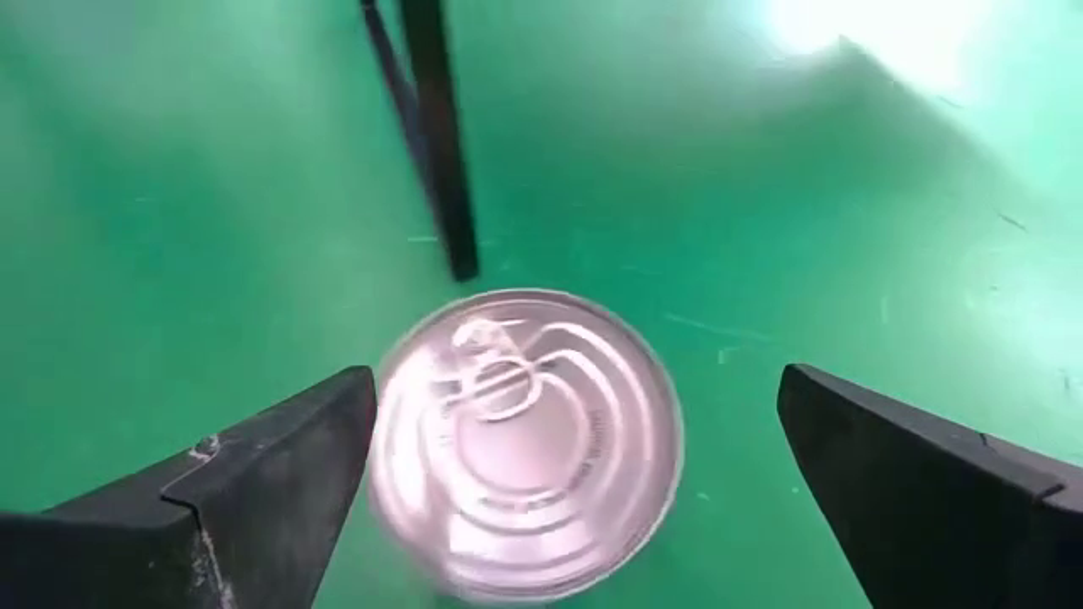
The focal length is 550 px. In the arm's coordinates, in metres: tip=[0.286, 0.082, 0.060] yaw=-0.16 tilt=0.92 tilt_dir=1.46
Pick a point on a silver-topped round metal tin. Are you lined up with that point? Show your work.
Silver-topped round metal tin: at (528, 438)
Where the gripper would land if lowered vertically: (588, 479)
Offset right in the picture ≈ -0.017 m
Offset up in the picture ≈ 0.011 m
Picture right, in the arm's axes = (cos(yaw), sin(yaw)) = (cos(-0.16), sin(-0.16)) = (0.987, -0.159)
Picture up, in the arm's axes = (-sin(yaw), cos(yaw)) = (0.159, 0.987)
Move = offset right * picture right + offset up * picture up = -0.017 * (0.987, -0.159) + 0.011 * (0.159, 0.987) = (-0.015, 0.014) m
Target = tip + move = (0.286, 0.082) + (-0.015, 0.014) = (0.271, 0.096) m
Length of the move = sqrt((-0.015)^2 + 0.014^2) = 0.021 m
Lined up (within 0.02 m)? 0.021 >= 0.02, so no
